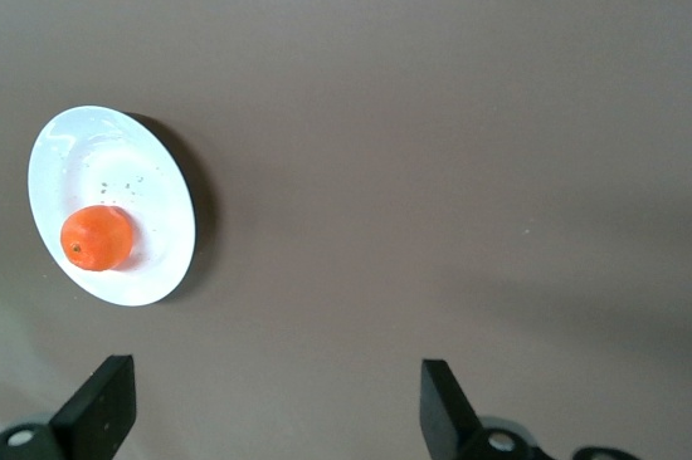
Prompt: width of the orange in millimeters?
Response: 71mm

Prompt: Between the white plate at (93, 156) and the orange at (97, 235), how far is it in millimeters?
Response: 93mm

